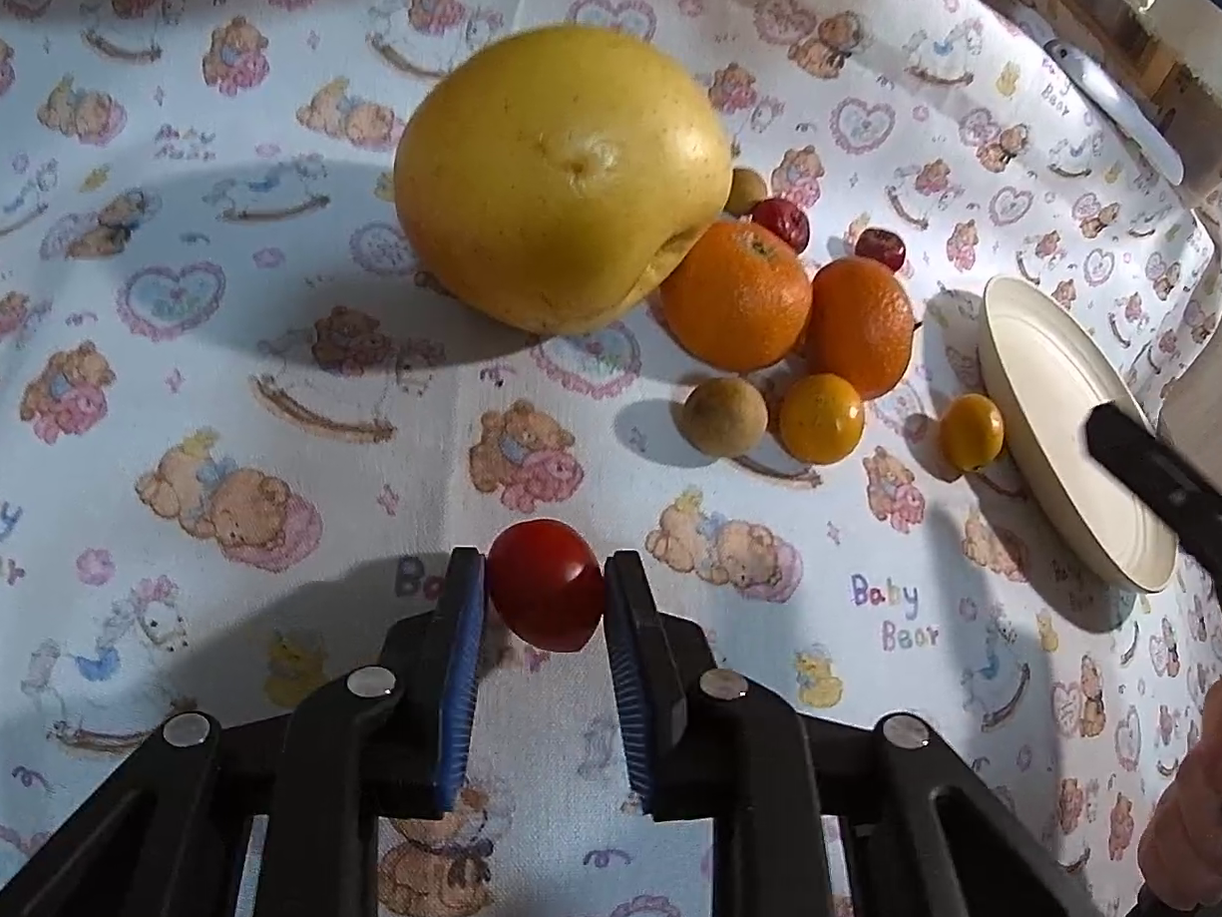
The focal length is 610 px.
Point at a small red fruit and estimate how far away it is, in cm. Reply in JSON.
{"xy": [876, 244], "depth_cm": 25.1}
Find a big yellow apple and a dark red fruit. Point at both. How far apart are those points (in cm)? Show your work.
Big yellow apple: pixel (566, 168), depth ≈ 12.5 cm
Dark red fruit: pixel (543, 573), depth ≈ 11.6 cm
Difference in the image plane ≈ 8.4 cm
Depth difference = 12.5 − 11.6 = 0.9 cm
Distance = √(difference in the image plane² + depth difference²) = √(8.4² + 0.9²) = 8.4 cm
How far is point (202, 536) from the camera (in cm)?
12.7
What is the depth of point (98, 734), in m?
0.094
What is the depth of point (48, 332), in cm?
14.4
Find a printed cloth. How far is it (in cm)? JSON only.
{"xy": [210, 433], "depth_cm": 14.2}
